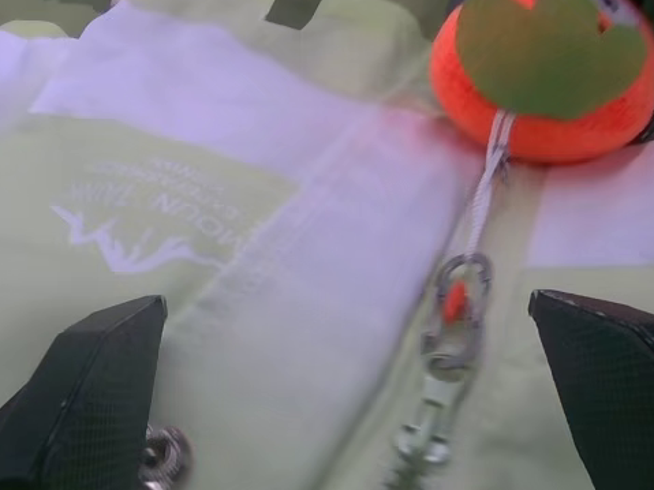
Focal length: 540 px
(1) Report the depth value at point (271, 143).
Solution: 16.3 cm or so.
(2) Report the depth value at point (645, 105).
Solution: 16.6 cm or so.
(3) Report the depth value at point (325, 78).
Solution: 19.7 cm or so.
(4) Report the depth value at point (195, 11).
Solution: 21.4 cm or so.
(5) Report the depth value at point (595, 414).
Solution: 8.3 cm or so.
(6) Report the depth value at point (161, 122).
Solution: 16.2 cm or so.
